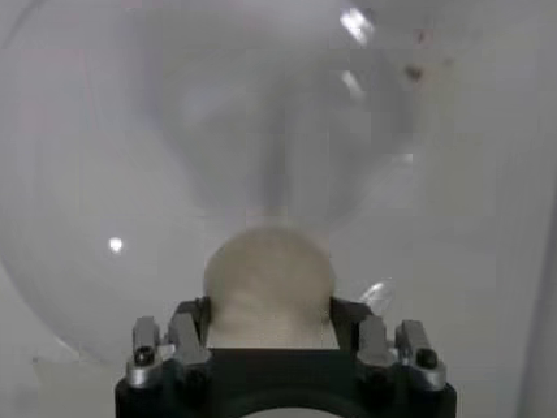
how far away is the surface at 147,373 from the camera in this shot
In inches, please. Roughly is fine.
5 inches
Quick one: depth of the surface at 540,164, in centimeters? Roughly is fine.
38 centimeters
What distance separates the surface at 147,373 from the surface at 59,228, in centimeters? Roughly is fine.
20 centimeters
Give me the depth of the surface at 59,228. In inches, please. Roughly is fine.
12 inches
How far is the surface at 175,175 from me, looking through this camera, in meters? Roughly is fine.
0.31 meters
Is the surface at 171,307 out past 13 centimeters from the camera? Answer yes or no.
Yes
